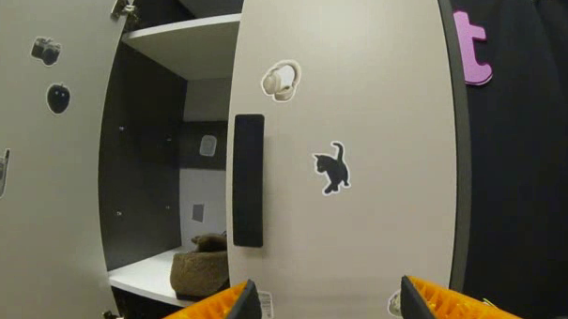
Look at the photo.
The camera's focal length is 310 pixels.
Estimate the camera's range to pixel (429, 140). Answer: Approximately 11.9 inches.
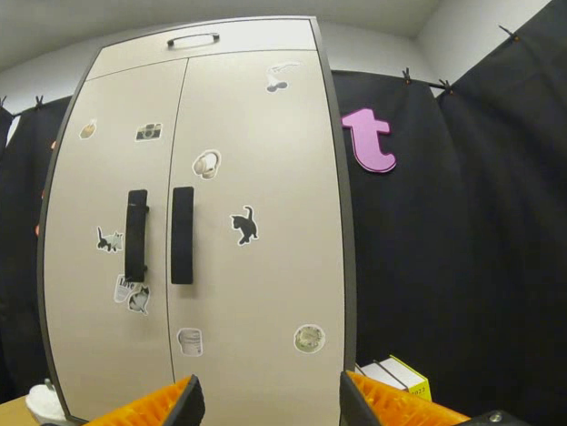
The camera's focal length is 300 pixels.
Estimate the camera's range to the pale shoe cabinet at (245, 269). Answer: Approximately 15.8 inches.
